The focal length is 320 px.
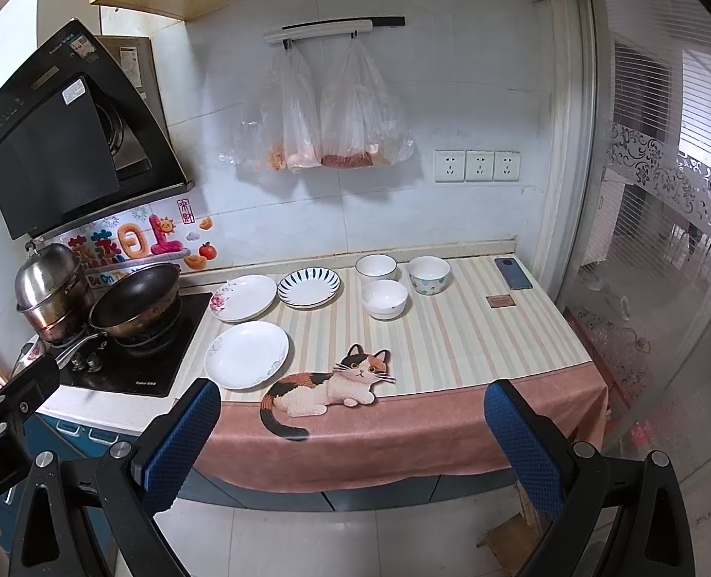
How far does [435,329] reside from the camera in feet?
2.435

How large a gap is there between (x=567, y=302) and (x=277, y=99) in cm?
103.2

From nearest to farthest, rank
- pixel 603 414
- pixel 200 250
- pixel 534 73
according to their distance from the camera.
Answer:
pixel 603 414
pixel 534 73
pixel 200 250

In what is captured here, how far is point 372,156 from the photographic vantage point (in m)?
0.703

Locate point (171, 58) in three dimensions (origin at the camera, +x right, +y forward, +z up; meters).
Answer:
(-0.483, 0.565, 0.605)

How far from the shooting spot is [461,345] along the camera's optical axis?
0.693 m

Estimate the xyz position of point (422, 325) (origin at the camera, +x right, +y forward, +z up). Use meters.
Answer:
(0.163, 0.757, -0.090)

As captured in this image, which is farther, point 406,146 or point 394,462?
point 406,146

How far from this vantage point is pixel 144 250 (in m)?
0.911

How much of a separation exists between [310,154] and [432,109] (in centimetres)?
34.0

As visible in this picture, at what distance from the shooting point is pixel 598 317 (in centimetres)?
80.9

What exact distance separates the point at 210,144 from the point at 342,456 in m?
0.828

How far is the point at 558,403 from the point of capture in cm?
52.9

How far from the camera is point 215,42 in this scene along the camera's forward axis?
0.562 m

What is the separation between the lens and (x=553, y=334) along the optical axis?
672 millimetres

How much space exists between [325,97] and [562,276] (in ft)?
2.774

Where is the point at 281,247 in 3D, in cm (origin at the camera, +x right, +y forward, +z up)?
(-22.6, 94.9, 12.4)

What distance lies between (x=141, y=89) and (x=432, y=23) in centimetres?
73.7

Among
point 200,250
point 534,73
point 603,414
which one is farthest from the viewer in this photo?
point 200,250

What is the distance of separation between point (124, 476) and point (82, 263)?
1341 mm

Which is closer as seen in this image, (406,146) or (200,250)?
(406,146)

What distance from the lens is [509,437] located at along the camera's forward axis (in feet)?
0.294

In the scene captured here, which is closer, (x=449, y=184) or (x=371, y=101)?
(x=371, y=101)
